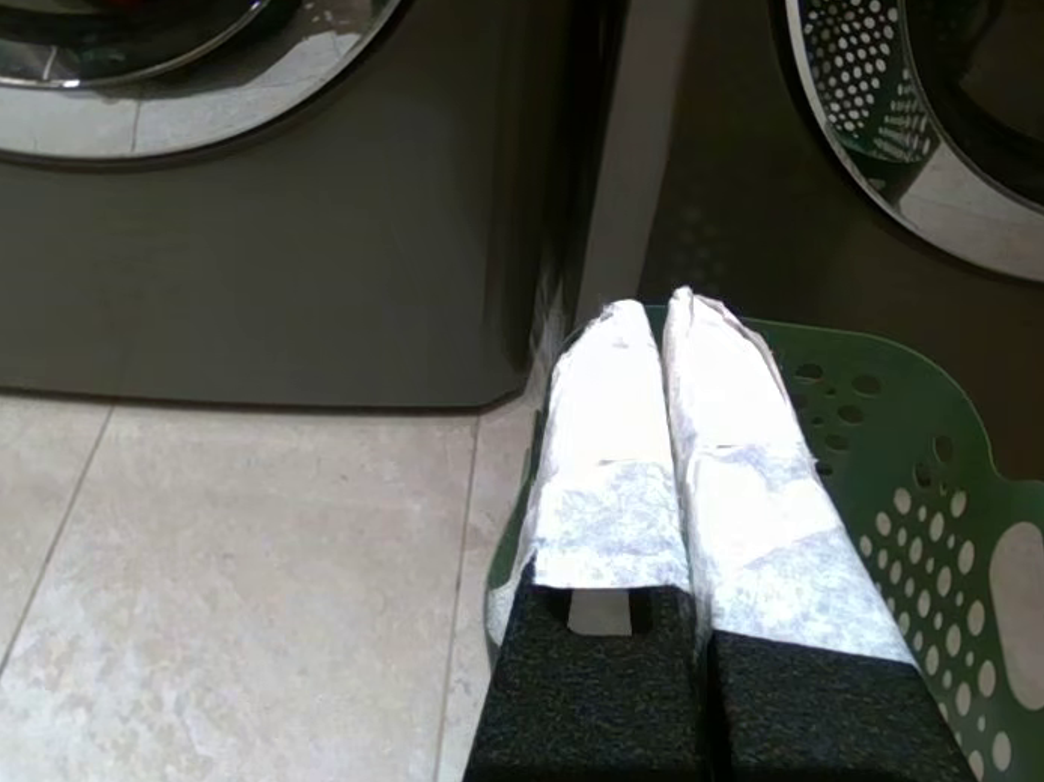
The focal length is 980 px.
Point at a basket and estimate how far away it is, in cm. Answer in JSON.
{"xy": [852, 32], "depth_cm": 58.1}
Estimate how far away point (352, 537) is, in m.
0.86
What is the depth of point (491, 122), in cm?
67.9
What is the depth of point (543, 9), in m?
0.63
